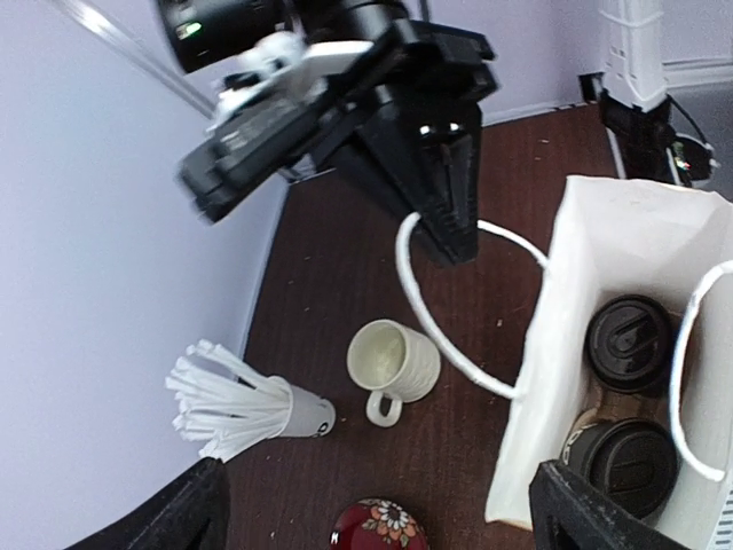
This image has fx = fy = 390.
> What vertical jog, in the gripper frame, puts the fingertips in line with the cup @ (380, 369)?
down: 23.1 centimetres
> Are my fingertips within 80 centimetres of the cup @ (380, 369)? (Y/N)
Y
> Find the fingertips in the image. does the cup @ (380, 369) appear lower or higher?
higher
